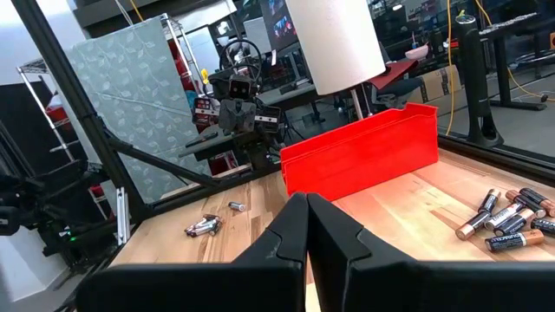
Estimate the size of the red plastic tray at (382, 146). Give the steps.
True span ≈ 28.0 cm
Opposite edges: (285, 182), (436, 127)
Span in the image = sqrt((436 - 285)^2 + (182 - 127)^2) = 161 px
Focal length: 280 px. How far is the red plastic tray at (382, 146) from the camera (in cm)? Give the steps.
Distance from the camera = focal length * true span / span in the image = 280 * 28.0 / 161 = 48.7 cm
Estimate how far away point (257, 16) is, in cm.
338.1
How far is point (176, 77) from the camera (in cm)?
225.4
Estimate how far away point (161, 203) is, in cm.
81.5
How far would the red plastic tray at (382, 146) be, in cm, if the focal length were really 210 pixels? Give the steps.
Distance from the camera = focal length * true span / span in the image = 210 * 28.0 / 161 = 36.5 cm
